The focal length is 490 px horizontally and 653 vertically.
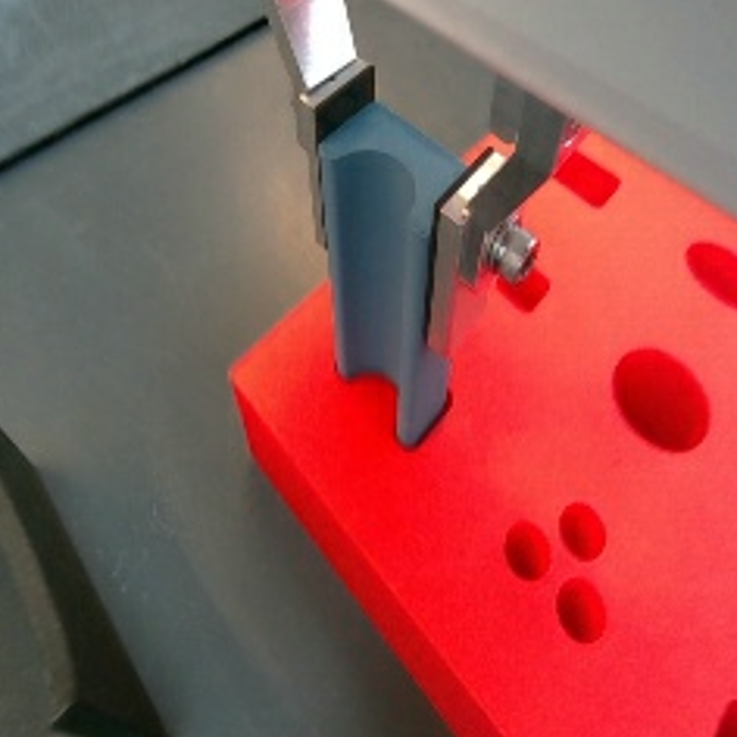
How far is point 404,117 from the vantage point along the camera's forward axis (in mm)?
343

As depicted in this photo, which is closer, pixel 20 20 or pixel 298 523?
pixel 298 523

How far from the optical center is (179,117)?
1.113 feet

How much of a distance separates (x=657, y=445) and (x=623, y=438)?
4.5 cm

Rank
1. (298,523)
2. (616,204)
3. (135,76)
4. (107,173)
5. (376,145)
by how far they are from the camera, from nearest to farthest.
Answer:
(376,145), (298,523), (616,204), (107,173), (135,76)

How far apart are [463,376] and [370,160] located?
0.262ft

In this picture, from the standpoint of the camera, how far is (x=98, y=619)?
0.17 metres

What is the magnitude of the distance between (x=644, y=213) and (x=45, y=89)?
36.7cm

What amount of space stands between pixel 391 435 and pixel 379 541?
30mm

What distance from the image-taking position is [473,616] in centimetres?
14.7

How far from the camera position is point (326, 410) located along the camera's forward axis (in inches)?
7.04

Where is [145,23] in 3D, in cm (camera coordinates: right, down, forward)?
(-16.1, -18.7, 34.9)

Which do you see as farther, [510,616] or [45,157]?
[45,157]

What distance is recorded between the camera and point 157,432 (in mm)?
230

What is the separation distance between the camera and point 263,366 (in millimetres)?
187

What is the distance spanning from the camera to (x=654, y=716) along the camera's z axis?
0.445 feet

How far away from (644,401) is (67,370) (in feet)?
0.90

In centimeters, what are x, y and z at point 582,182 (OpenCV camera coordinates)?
(11.3, -7.4, 25.6)

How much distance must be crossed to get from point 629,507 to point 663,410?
0.186 ft

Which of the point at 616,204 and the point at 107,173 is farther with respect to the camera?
the point at 107,173

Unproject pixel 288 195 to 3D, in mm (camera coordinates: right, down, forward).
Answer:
(-50, -81, 305)

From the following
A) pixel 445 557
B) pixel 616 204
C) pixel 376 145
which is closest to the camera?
pixel 376 145

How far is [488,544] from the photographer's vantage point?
157 mm
